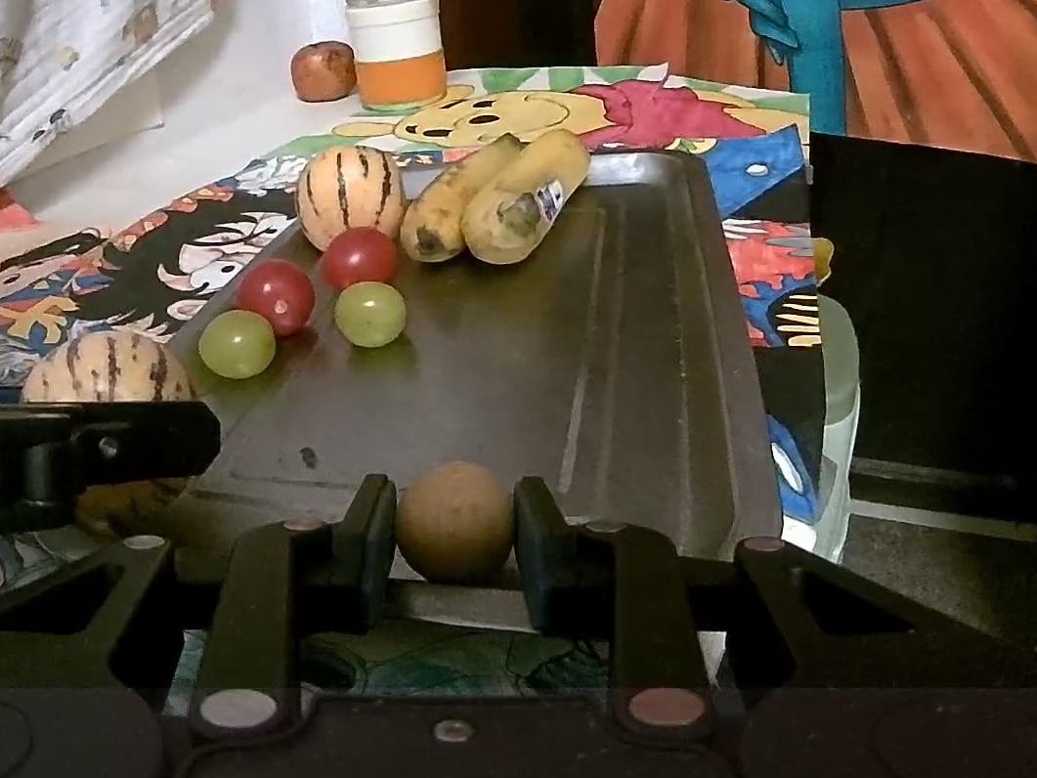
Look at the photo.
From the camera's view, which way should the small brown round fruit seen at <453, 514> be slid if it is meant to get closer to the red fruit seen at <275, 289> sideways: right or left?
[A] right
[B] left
B

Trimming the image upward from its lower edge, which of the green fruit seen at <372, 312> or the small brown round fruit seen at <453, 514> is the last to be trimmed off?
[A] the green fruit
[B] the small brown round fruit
A

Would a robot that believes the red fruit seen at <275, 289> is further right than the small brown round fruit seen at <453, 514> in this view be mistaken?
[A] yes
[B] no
A

